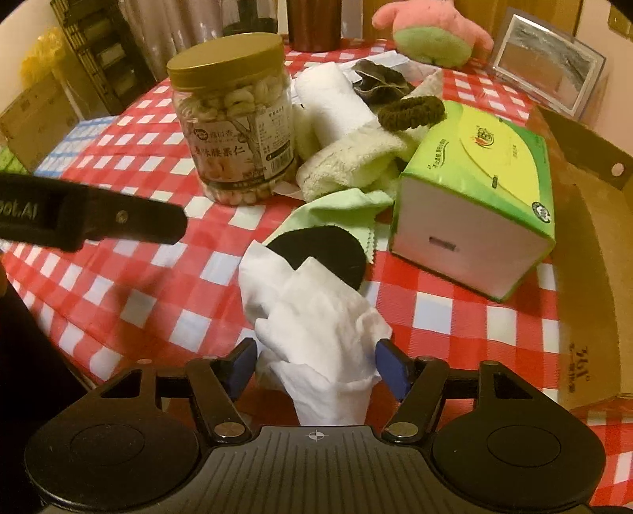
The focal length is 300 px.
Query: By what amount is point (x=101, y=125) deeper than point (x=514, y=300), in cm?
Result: about 80.3cm
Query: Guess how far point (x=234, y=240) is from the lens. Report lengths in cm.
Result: about 23.8cm
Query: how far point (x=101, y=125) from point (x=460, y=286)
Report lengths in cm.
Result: about 153.6cm
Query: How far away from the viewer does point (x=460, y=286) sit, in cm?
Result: about 19.9cm
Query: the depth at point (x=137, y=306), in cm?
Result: about 20.9cm
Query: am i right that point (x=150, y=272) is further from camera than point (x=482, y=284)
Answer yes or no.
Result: yes
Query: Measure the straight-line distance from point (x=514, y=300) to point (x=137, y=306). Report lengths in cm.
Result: about 29.7cm
